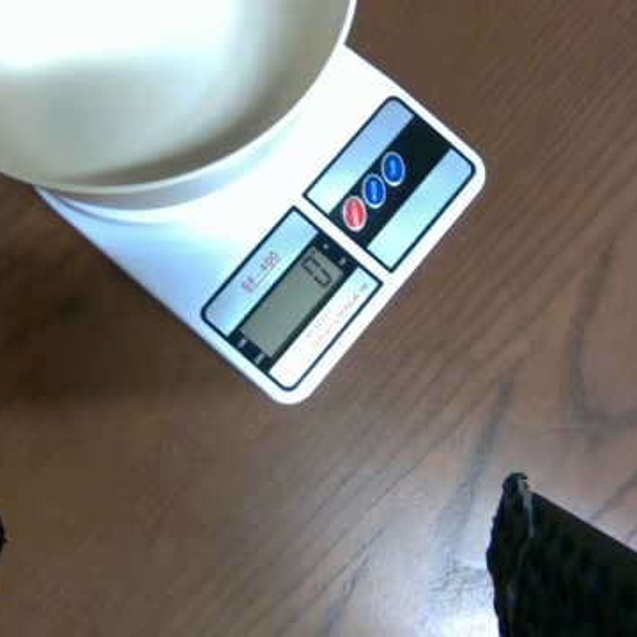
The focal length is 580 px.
> How long is a straight line from the fingertips to the white scale at pixel (x=276, y=259) in metres?
0.179 m
